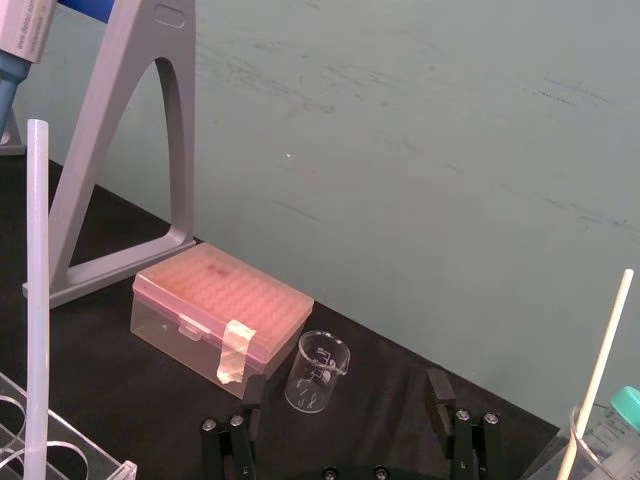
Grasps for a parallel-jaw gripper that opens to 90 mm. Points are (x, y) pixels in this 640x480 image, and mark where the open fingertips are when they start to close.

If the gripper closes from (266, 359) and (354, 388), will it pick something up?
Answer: No

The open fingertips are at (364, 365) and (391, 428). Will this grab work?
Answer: No

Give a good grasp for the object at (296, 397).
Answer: [[296, 415], [354, 366]]

